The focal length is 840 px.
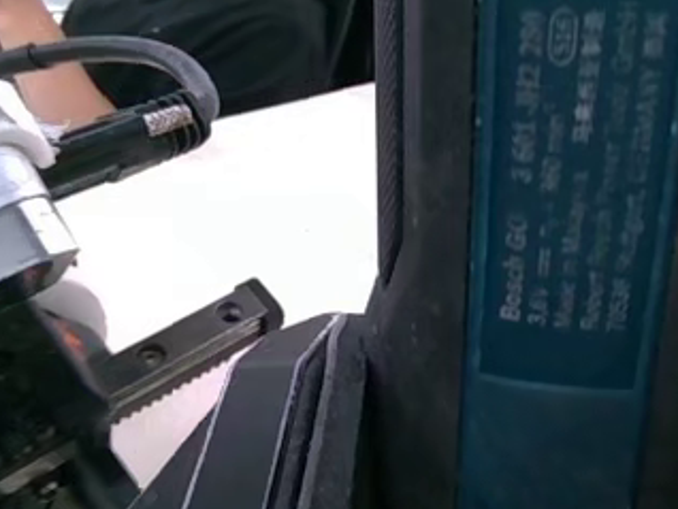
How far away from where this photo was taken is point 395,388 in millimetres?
74

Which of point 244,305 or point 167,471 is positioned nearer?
point 167,471

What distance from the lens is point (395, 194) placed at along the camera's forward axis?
69mm

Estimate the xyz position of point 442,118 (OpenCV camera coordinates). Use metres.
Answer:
(0.008, -0.010, 0.063)

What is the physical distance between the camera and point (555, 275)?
0.205 ft

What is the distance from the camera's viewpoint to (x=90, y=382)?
15.7 cm

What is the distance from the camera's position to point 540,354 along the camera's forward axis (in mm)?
65

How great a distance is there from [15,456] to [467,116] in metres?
0.116

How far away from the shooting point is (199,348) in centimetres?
18.6

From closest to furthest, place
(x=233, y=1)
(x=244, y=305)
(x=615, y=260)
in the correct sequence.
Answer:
(x=615, y=260) → (x=244, y=305) → (x=233, y=1)

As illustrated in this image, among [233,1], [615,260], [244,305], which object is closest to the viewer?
[615,260]

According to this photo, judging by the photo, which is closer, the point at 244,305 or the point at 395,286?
the point at 395,286

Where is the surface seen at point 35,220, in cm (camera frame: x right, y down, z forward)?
(-4.3, -0.5, 12.8)

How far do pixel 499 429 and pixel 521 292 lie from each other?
0.040 ft

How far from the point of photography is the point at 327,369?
0.078 m

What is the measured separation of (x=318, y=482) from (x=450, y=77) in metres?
0.032

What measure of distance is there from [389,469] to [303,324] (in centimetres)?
1.8

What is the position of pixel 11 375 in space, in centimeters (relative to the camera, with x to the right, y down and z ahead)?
(-5.5, 2.1, 15.0)

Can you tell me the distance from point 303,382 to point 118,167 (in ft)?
0.285

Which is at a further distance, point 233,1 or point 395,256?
point 233,1

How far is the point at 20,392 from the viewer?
0.492 feet

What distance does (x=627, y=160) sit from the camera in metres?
0.059

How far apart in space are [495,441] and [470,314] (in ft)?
0.038
